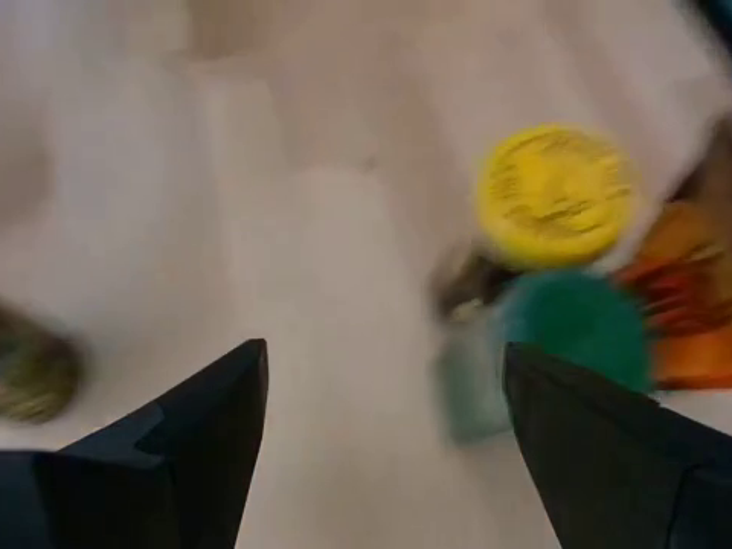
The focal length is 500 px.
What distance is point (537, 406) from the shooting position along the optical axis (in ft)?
0.30

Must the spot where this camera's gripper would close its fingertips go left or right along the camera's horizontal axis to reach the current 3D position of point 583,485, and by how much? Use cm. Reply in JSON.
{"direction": "right", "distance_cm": 3.2}

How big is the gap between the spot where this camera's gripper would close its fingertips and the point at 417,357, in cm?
13.7

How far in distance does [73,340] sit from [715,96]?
15.46 inches

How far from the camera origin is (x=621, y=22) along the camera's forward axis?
335 mm

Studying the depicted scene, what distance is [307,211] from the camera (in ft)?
0.90

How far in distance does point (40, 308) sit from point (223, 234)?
0.10 meters

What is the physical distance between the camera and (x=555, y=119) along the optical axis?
0.991ft

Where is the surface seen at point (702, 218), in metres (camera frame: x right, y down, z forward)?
(0.111, -0.018, 0.171)

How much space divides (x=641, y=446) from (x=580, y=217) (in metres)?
0.10

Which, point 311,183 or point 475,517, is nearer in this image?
point 475,517

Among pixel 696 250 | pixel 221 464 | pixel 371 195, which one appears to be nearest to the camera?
pixel 221 464

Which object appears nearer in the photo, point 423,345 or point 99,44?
point 423,345

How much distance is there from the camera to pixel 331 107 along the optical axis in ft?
0.99

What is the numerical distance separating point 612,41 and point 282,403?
0.997 ft

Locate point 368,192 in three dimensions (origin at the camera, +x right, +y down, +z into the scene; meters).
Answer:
(0.001, -0.046, 0.278)

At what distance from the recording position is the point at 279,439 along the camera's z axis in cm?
22.6

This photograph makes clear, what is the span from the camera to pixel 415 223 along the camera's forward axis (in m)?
0.27

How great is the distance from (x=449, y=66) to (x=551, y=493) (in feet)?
0.93

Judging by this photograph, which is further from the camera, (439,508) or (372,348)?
(372,348)

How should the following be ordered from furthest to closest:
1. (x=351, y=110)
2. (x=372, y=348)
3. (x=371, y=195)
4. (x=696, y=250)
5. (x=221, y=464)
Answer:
(x=351, y=110)
(x=371, y=195)
(x=372, y=348)
(x=696, y=250)
(x=221, y=464)

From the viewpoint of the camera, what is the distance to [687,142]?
0.30 m

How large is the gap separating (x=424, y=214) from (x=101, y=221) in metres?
0.18

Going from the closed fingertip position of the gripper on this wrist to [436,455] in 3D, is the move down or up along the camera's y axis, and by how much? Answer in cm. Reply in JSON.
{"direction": "down", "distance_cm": 6.2}

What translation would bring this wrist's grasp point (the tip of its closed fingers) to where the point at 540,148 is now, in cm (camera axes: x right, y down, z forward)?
(5.3, -6.0, 5.1)

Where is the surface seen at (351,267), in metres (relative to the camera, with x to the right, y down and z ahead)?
(-0.008, -0.004, 0.260)

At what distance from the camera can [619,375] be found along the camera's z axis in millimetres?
140
